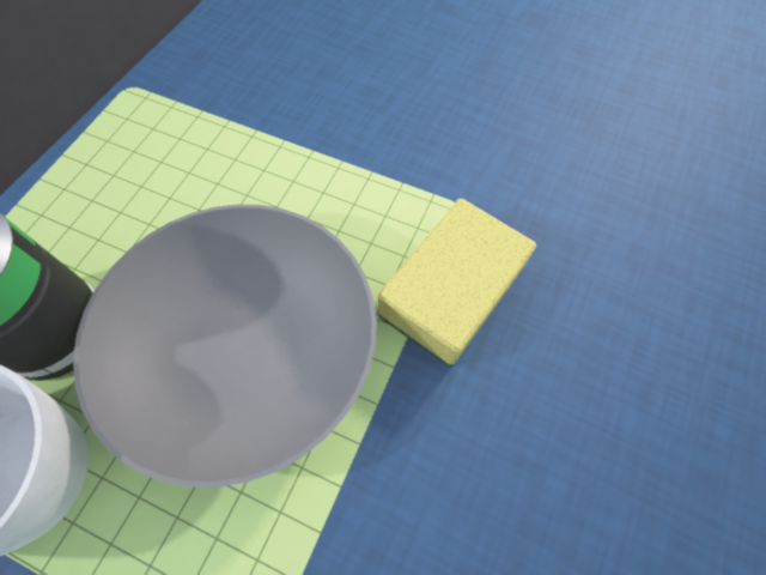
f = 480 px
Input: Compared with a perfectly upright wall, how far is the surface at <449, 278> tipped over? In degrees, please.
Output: 90
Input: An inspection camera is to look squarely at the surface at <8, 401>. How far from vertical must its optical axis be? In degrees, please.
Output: 77
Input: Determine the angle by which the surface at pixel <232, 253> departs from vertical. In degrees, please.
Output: 54
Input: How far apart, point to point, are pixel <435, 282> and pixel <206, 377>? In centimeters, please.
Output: 17
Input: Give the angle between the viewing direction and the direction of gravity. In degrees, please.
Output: 25
